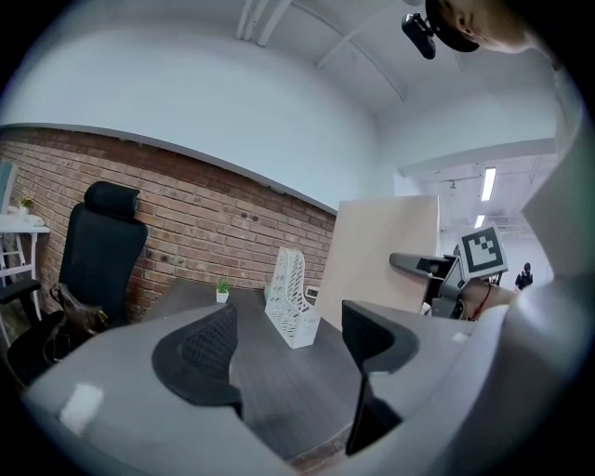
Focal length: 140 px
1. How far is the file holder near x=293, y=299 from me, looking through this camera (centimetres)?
It's about 47.1 cm away.
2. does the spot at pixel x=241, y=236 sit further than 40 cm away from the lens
yes
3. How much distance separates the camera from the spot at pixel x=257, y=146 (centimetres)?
About 73.0 cm.
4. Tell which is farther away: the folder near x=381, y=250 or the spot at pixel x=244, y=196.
The spot at pixel x=244, y=196.
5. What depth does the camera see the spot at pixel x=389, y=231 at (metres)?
Roughly 0.248 m.
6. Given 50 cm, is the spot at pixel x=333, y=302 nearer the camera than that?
yes
